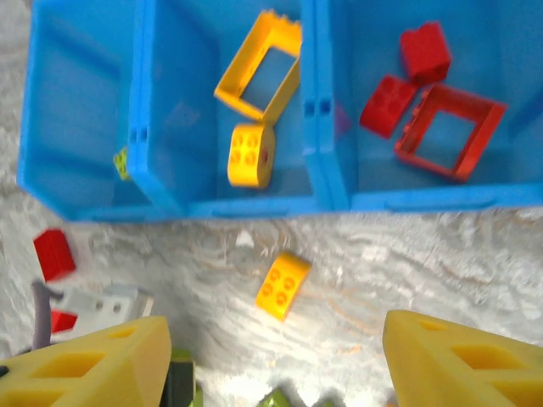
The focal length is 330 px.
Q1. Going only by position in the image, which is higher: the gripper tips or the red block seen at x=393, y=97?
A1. The red block seen at x=393, y=97 is higher in the image.

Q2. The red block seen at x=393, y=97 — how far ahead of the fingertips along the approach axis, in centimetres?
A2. 23.5 cm.

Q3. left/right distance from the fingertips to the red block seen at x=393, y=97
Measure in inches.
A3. I'd say 4.2 in right.

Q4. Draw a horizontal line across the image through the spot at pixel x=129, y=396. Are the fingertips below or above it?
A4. In the image, the fingertips are above the spot at pixel x=129, y=396.

